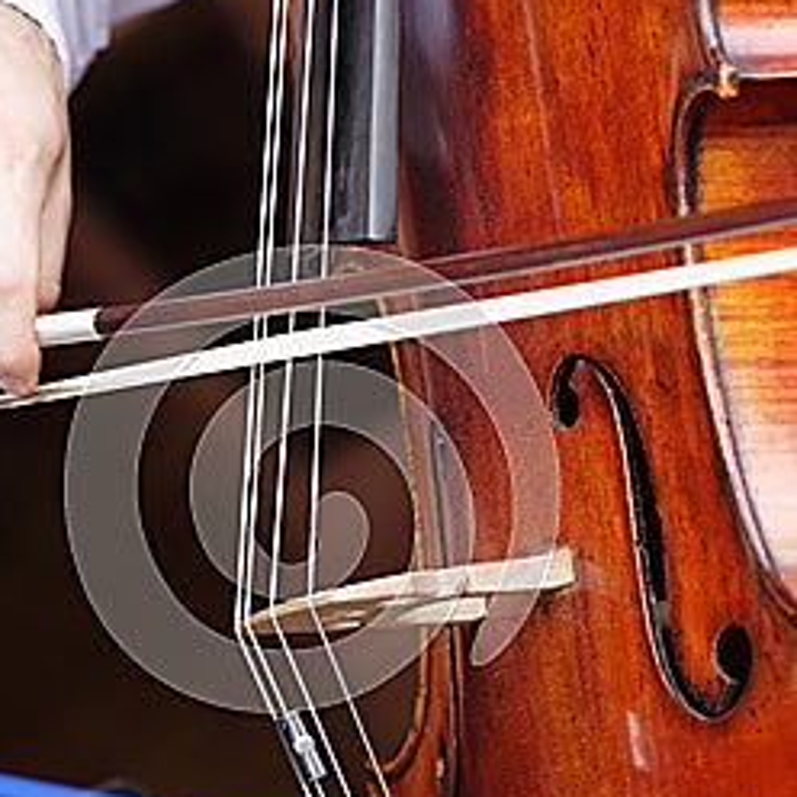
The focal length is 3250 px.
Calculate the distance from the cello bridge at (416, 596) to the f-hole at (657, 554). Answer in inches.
3.0

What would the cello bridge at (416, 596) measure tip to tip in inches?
3.9

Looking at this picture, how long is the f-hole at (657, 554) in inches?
4.4

